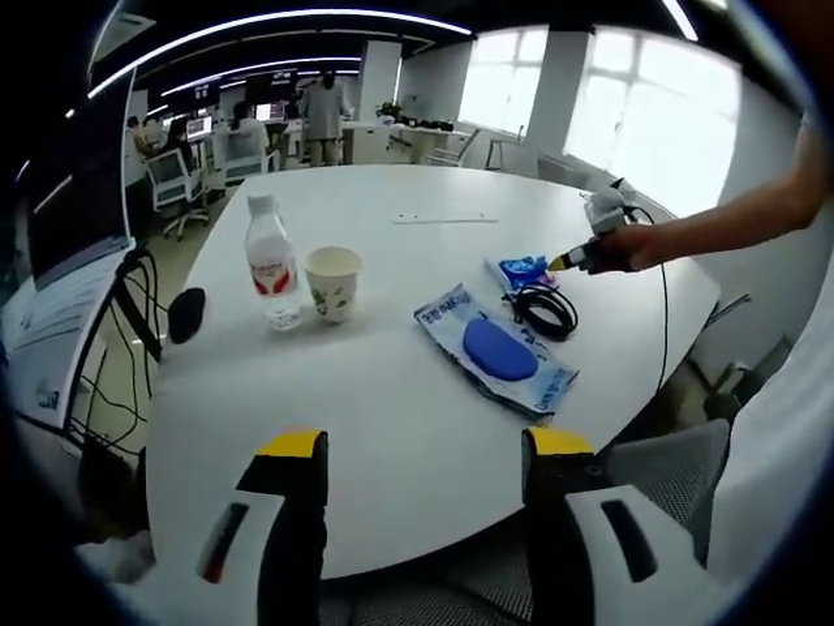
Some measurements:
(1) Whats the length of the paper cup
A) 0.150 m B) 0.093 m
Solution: B
